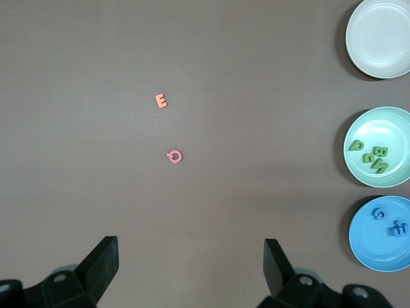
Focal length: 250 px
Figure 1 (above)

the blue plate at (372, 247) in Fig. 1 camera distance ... 63.9 cm.
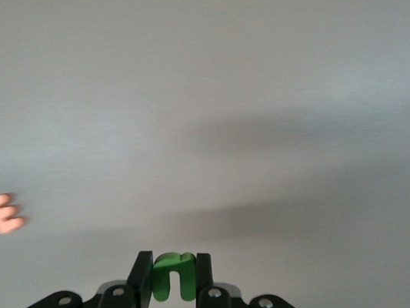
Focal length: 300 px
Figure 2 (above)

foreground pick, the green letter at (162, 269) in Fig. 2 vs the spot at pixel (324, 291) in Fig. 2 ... The green letter at (162, 269) in Fig. 2.
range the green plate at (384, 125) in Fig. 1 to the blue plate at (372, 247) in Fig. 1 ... 31.4 cm.
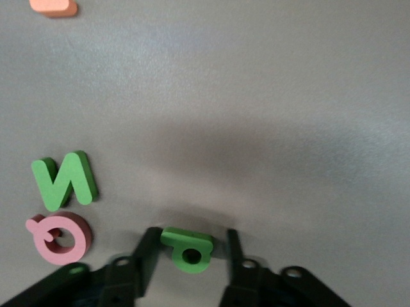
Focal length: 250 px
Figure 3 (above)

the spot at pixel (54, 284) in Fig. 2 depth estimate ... 25.5 cm.
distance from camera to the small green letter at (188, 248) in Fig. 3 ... 15.5 cm.
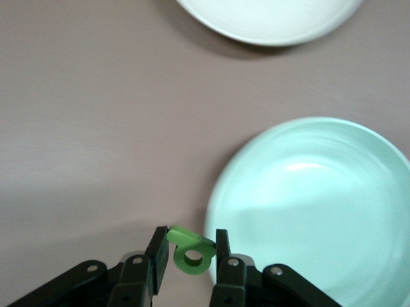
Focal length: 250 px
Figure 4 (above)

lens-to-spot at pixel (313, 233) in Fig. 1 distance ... 64.7 cm.
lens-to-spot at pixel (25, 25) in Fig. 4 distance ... 21.9 cm.
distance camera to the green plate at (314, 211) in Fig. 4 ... 23.1 cm.
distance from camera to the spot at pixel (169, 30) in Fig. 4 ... 22.9 cm.
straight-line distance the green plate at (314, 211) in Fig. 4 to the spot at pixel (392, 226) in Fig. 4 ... 7.6 cm.
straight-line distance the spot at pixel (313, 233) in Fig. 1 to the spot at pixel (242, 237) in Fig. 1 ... 18.5 cm.
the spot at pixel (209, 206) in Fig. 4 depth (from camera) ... 21.8 cm.
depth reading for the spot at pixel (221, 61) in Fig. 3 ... 13.5 cm.
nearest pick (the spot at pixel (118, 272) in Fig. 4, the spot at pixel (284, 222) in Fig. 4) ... The spot at pixel (118, 272) in Fig. 4.
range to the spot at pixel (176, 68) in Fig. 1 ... 61.9 cm.
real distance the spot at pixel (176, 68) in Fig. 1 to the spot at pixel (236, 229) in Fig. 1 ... 43.9 cm.
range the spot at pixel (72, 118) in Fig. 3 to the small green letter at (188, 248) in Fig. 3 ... 10.4 cm.
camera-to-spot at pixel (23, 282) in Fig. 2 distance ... 25.4 cm.
